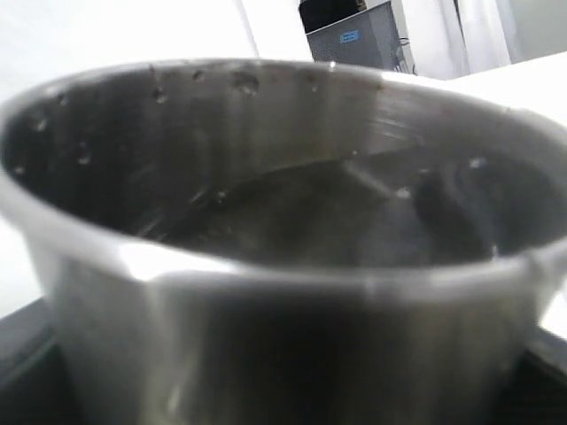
I need to know which of the surface at 115,43 and the surface at 563,73 is farther from the camera.
[1] the surface at 115,43
[2] the surface at 563,73
Answer: [2] the surface at 563,73
So how far is the surface at 508,49 from the surface at 521,97?
[1] 0.53 m
[2] 0.26 m
Answer: [2] 0.26 m
Work out how far the surface at 128,26 is from the surface at 563,73.
[1] 0.30 m
[2] 0.62 m
Answer: [2] 0.62 m
Depth of the surface at 121,57 from the viewer?
[1] 0.32 m
[2] 0.50 m
[3] 0.21 m
Answer: [2] 0.50 m
Report the depth value at the surface at 521,97.
[1] 0.64 m
[2] 1.71 m
[3] 1.05 m
Answer: [1] 0.64 m
